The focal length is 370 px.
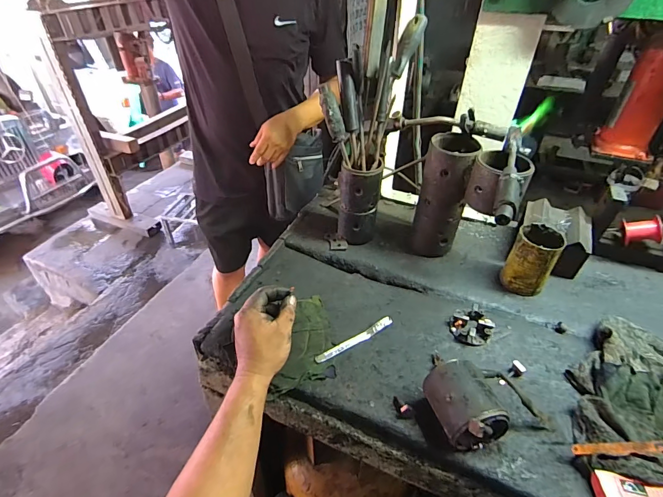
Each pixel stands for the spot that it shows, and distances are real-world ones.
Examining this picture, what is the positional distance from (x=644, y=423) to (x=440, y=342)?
27.4 centimetres

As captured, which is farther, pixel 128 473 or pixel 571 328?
pixel 128 473

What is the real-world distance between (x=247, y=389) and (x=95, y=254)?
2.409m

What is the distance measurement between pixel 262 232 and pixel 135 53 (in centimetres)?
195.9

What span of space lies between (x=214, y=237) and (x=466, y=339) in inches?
34.07

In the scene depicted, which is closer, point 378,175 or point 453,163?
point 453,163

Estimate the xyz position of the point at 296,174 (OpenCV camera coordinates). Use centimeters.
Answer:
(-10.1, -21.3, 105.0)

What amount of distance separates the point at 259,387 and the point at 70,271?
7.937 feet

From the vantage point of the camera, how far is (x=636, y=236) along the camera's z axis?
28.00 inches

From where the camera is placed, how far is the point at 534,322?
2.092ft

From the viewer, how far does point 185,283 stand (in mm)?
1883

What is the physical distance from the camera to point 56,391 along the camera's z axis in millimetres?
1367

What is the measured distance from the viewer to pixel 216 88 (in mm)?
931

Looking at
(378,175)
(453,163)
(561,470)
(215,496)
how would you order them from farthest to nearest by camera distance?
(378,175)
(453,163)
(561,470)
(215,496)

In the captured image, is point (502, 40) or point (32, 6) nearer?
point (502, 40)

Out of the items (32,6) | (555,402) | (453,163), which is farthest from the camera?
(32,6)

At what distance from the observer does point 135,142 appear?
242.9 centimetres

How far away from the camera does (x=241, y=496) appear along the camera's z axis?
43.9 centimetres

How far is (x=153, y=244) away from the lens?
2531 mm

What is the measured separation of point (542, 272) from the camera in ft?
2.110

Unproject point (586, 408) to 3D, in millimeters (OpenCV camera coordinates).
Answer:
(353, 221, 506)

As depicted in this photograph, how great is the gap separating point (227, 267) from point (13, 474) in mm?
906

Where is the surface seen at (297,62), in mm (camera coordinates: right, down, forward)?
(-89, -490, 965)
